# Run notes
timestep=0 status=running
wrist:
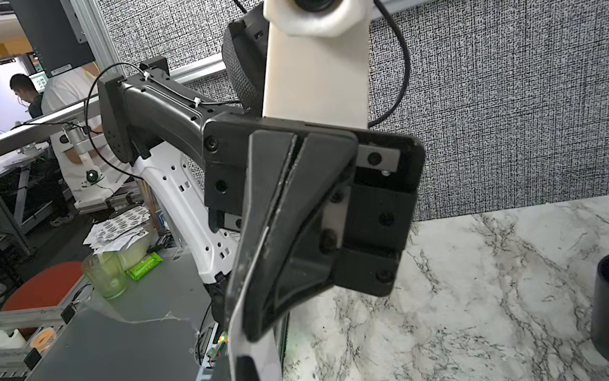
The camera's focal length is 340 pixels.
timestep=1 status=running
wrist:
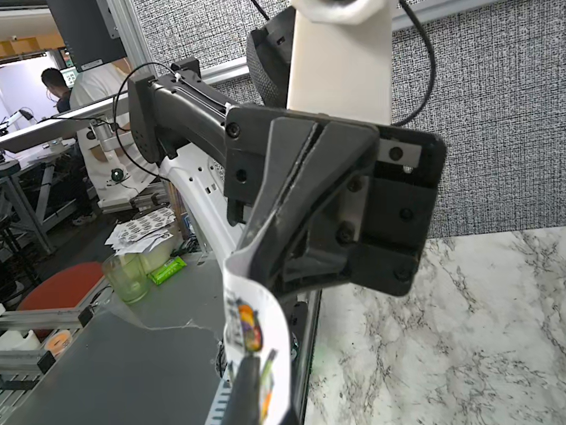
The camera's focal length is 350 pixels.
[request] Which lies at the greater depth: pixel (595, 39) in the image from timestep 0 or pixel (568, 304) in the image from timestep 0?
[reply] pixel (595, 39) in the image from timestep 0
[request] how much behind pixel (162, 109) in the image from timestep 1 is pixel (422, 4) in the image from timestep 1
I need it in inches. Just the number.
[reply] 7.8
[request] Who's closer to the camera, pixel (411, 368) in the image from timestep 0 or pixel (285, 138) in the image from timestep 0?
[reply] pixel (285, 138) in the image from timestep 0
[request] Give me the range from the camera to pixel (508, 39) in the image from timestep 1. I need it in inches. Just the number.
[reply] 24.0
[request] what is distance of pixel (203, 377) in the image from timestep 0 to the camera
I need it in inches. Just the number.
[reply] 21.2
